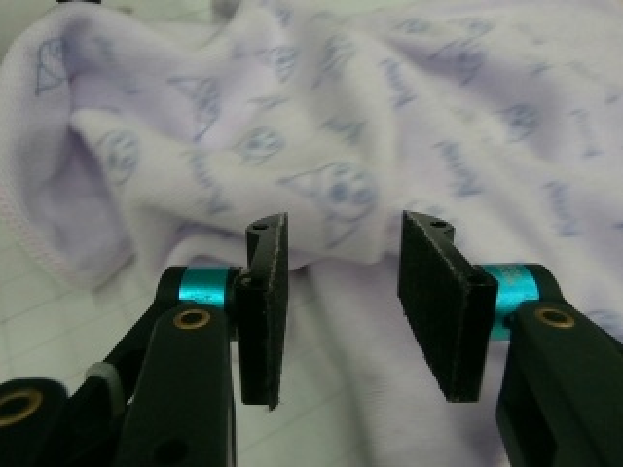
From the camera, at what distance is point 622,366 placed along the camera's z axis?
5.8 centimetres

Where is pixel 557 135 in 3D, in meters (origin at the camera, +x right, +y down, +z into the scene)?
(0.139, -0.055, 0.240)

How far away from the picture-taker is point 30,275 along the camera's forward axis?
0.624 feet

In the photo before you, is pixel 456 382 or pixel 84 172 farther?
pixel 84 172

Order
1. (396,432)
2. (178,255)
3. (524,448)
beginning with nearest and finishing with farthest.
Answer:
(524,448) < (396,432) < (178,255)

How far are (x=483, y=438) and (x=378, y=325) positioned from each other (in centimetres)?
5.3

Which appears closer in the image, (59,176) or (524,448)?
(524,448)

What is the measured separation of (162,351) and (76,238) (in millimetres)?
153

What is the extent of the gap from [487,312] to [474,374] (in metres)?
0.013

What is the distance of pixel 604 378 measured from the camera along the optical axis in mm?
56

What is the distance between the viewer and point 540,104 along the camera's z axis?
0.255 m

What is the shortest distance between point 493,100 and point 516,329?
22.8 cm

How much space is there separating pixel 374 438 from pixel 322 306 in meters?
0.054

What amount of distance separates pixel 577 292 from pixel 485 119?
11.3cm

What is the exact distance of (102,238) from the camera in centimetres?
19.0

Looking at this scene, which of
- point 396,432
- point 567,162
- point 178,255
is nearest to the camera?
point 396,432

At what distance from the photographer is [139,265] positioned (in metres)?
0.189

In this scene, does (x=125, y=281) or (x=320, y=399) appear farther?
(x=125, y=281)

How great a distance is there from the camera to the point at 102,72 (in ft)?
0.629

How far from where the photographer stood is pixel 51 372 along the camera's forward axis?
0.539 feet

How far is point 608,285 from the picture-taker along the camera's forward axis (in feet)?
0.610

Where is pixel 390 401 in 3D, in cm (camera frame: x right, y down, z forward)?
(2.9, 6.2, 15.7)

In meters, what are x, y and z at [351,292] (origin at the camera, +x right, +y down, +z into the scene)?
(0.017, 0.025, 0.179)
